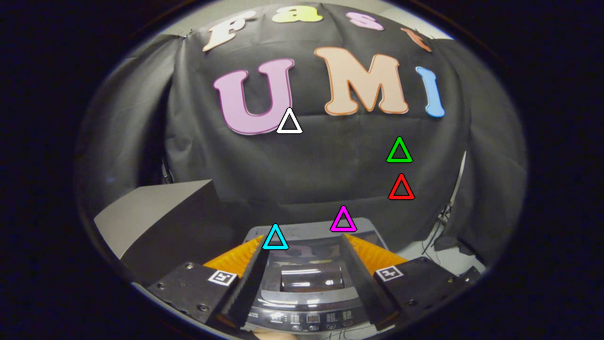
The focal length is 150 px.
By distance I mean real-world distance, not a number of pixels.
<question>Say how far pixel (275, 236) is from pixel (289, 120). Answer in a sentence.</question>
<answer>The segment joining pixel (275, 236) and pixel (289, 120) has a length of 407 mm.</answer>
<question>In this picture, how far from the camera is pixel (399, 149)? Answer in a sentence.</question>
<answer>Pixel (399, 149) sits 507 mm from the camera.</answer>
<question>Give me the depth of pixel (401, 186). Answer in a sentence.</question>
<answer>Pixel (401, 186) sits 572 mm from the camera.</answer>
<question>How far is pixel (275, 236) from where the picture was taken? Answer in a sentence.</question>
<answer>Measured from the camera, pixel (275, 236) is 389 mm away.</answer>
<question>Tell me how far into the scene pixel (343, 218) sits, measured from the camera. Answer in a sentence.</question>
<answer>Looking through the camera, pixel (343, 218) is about 628 mm away.</answer>
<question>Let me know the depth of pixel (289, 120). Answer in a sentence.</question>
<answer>Looking through the camera, pixel (289, 120) is about 468 mm away.</answer>
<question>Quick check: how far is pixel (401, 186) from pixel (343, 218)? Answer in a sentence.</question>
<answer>The actual distance between pixel (401, 186) and pixel (343, 218) is close to 299 mm.</answer>
